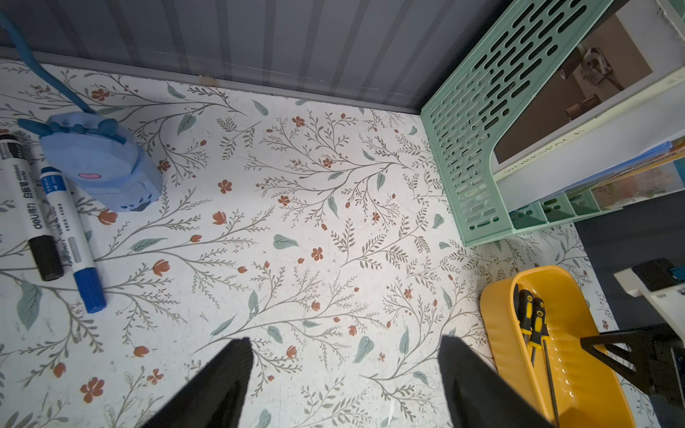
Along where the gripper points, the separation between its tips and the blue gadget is 4.8 inches.
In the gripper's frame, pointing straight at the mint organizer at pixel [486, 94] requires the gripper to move up.
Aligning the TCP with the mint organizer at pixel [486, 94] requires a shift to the right.
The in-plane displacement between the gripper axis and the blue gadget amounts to 7.5 inches to the left and 1.9 inches up.
